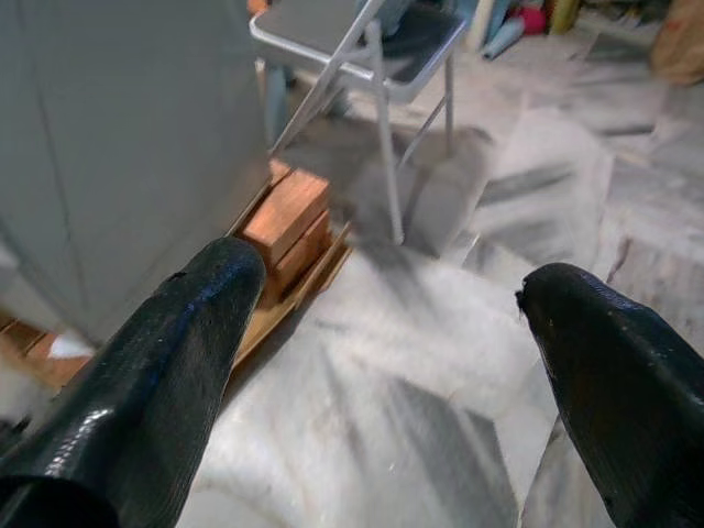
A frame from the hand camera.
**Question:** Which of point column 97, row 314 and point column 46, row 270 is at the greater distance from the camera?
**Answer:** point column 97, row 314

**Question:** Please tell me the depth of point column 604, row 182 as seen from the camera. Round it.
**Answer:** 129 cm

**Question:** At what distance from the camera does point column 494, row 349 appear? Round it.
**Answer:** 94 cm

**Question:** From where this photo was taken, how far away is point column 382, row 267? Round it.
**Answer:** 106 cm

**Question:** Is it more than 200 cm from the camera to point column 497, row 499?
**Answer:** nope

